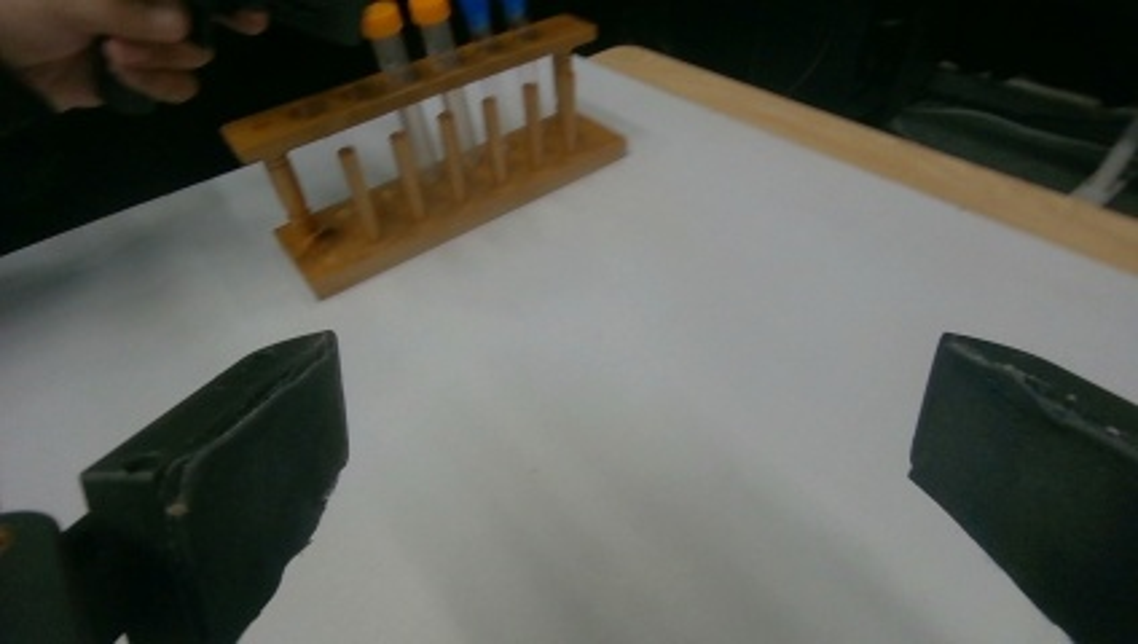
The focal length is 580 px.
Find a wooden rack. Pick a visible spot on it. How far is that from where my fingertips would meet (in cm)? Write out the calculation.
Where the fingertips would meet: pixel (613, 365), depth ≈ 11.2 cm
Wooden rack: pixel (350, 240), depth ≈ 35.0 cm
Forward = object depth - fingertip depth = 35.0 - 11.2 = 23.8 cm
Right of the fingertips ≈ -13.9 cm
Down from the fingertips ≈ -5.8 cm
Straight-line distance = √(forward² + right² + down²) = √(23.8² + (-13.9)² + (-5.8)²) = 28.2 cm
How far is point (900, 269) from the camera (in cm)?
32.9
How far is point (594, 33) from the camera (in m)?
0.396
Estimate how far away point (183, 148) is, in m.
0.468
